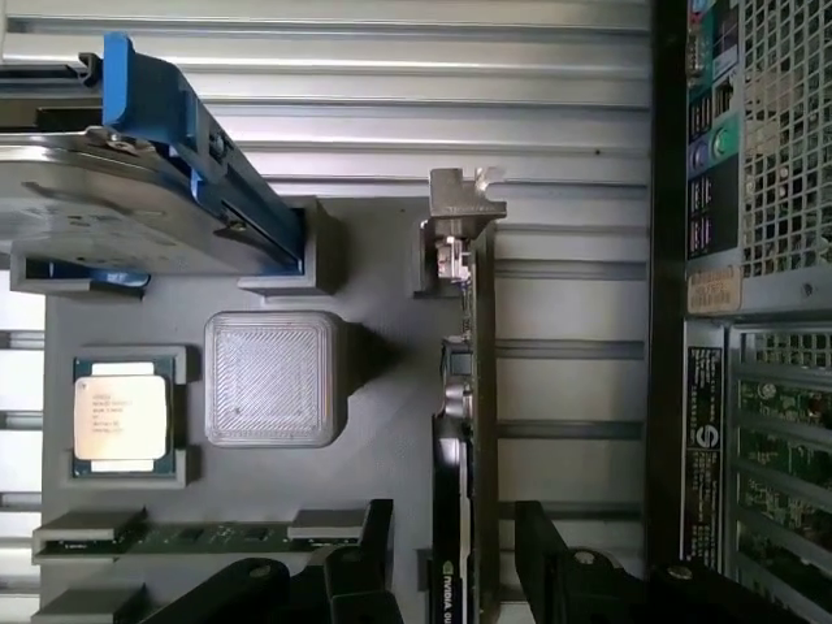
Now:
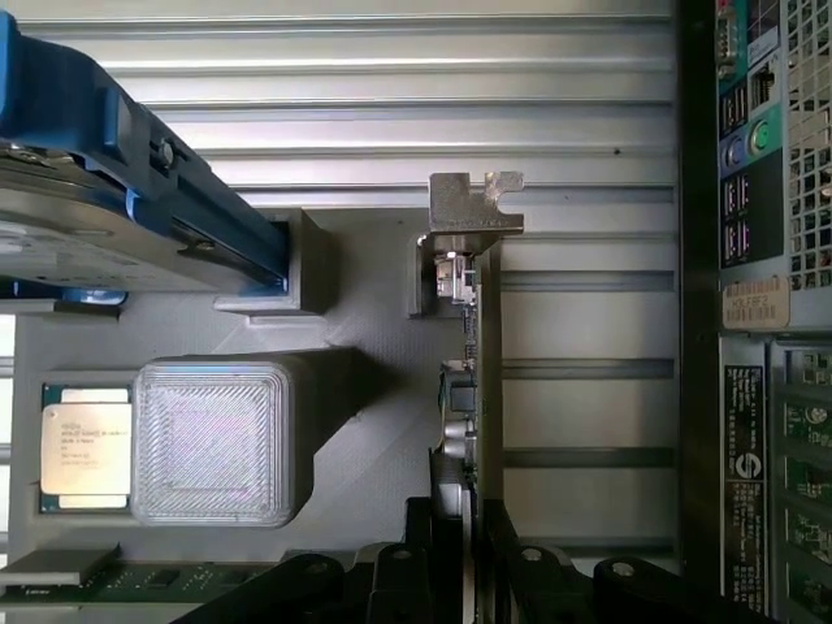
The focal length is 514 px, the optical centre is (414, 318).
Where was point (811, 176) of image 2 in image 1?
[761, 177]
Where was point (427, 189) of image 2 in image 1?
[426, 182]
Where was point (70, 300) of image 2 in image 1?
[101, 281]
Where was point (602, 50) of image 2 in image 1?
[586, 59]
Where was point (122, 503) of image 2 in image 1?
[150, 467]
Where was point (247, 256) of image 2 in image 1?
[273, 238]
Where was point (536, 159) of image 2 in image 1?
[525, 157]
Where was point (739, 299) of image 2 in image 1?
[701, 287]
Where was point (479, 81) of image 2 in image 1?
[474, 85]
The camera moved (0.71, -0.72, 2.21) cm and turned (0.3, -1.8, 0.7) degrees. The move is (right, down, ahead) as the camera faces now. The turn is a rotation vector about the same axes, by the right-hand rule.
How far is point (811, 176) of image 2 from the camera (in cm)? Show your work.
Same point in image 1: (761, 177)
Lens distortion: small
Corrected for the turn = (761, 177) rotated by (-0.3, 1.8, -0.7) degrees = (783, 172)
Shift in x = 783 - 811 = -28 px
Pixels from centre = 783 - 414 = 369 px
Depth = (focal length * move right - pixels from centre * move ahead) / shift = (514 * 0.71 - 369 * 2.21) / (-28) = (364.94 - 815.49) / (-28) = -450.55 / (-28) = 16.1 cm
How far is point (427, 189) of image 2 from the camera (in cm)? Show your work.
Same point in image 1: (426, 182)
Lens distortion: small
Corrected for the turn = (426, 182) rotated by (-0.3, 1.8, -0.7) degrees = (440, 184)
Shift in x = 440 - 427 = 13 px
Pixels from centre = 440 - 414 = 26 px
Depth = (focal length * move right - pixels from centre * move ahead) / shift = (514 * 0.71 - 26 * 2.21) / 13 = (364.94 - 57.46) / 13 = 307.48 / 13 = 23.7 cm
